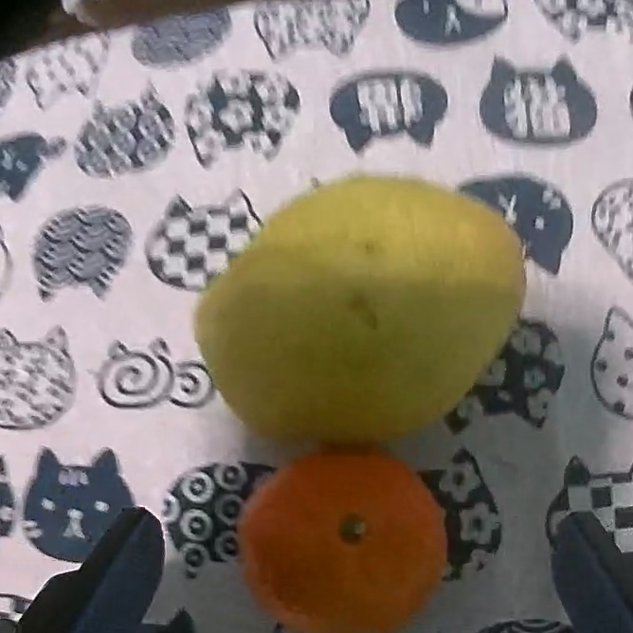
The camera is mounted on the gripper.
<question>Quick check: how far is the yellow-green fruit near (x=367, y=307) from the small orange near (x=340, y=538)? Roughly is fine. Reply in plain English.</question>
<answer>In the real scene, the yellow-green fruit near (x=367, y=307) and the small orange near (x=340, y=538) are separated by 5 cm, point to point.</answer>
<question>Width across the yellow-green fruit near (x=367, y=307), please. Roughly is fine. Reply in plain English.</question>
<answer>From the image, the width of the yellow-green fruit near (x=367, y=307) is estimated at 7 cm.</answer>
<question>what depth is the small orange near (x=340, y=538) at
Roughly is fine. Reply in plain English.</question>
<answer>In camera coordinates, the small orange near (x=340, y=538) has a depth of 11 cm.</answer>
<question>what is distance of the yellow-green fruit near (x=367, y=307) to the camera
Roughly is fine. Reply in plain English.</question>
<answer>Measured from the camera, the yellow-green fruit near (x=367, y=307) is 11 cm away.</answer>
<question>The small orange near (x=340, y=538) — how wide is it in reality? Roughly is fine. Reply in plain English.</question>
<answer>Width-wise, the small orange near (x=340, y=538) comes in at 5 cm.</answer>
